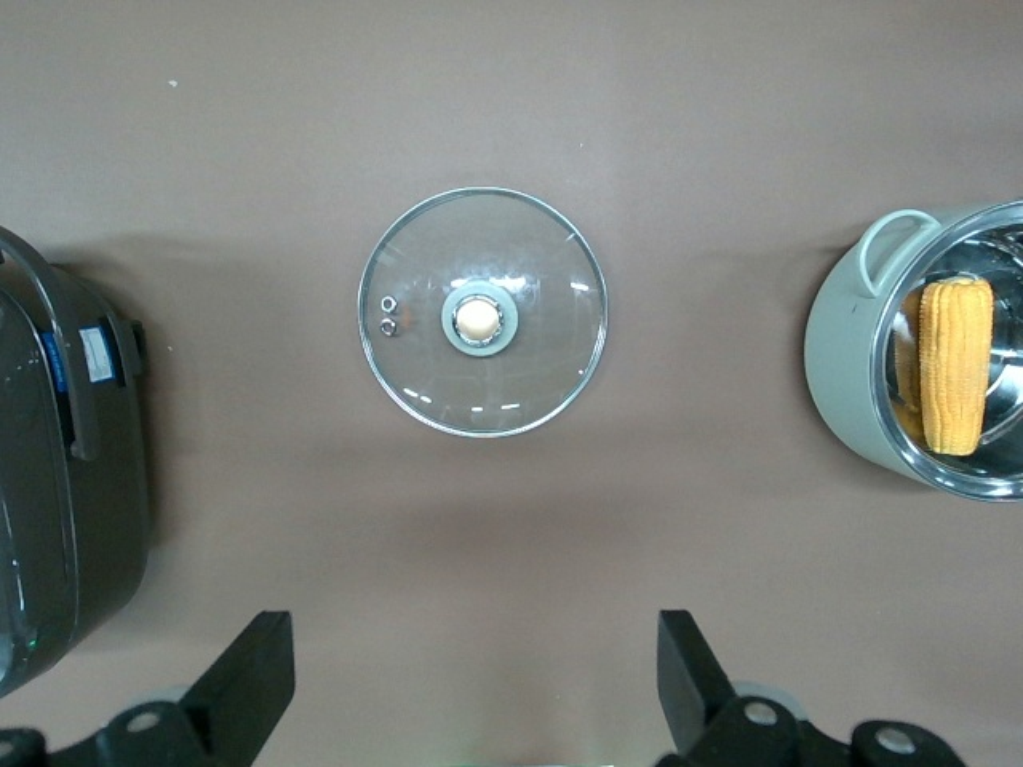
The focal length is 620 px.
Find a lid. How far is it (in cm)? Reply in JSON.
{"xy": [481, 291], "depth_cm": 57.3}
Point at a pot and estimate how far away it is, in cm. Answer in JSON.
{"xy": [911, 248], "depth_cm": 47.6}
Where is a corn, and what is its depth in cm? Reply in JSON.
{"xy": [956, 307], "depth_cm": 48.9}
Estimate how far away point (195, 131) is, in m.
0.570
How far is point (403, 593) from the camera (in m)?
0.641
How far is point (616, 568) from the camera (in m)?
0.639
